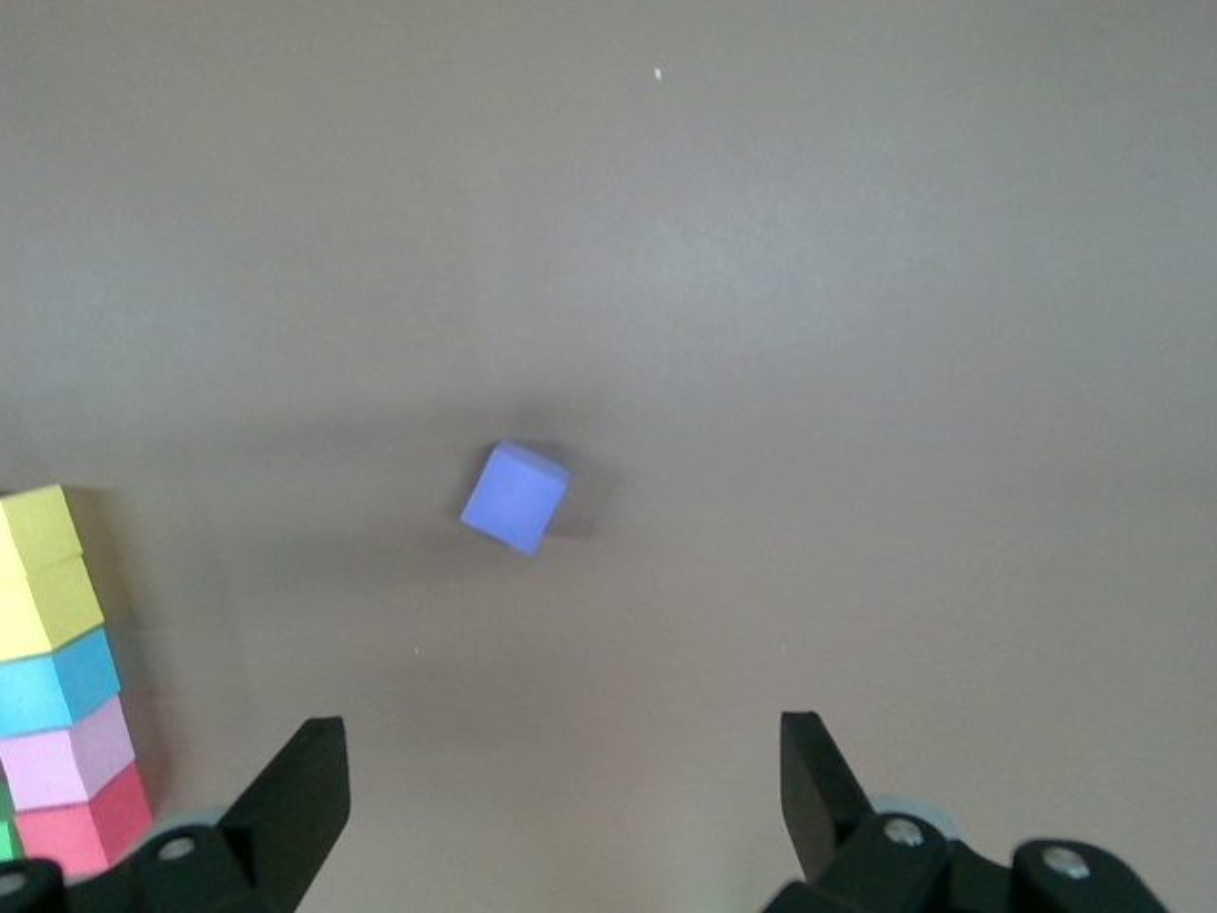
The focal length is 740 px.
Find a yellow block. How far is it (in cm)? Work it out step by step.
Location: (48, 607)
Opposite edges: (31, 575), (55, 649)
Span in pixels = √((55 - 31)² + (649 - 575)²) = 78 px
True span ≈ 6.1 cm
Depth = focal length × true span / span in pixels = 740 × 6.1 / 78 = 57.9 cm
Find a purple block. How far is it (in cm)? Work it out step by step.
Location: (61, 765)
Opposite edges: (57, 728), (85, 801)
Span in pixels = √((85 - 57)² + (801 - 728)²) = 78 px
True span ≈ 6.4 cm
Depth = focal length × true span / span in pixels = 740 × 6.4 / 78 = 60.7 cm
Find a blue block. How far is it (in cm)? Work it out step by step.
Location: (521, 485)
Opposite edges: (480, 478), (553, 514)
Span in pixels = √((553 - 480)² + (514 - 478)²) = 81 px
True span ≈ 6.0 cm
Depth = focal length × true span / span in pixels = 740 × 6.0 / 81 = 54.8 cm
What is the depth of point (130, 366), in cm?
58.1
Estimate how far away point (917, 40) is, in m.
0.541
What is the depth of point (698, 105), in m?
0.548
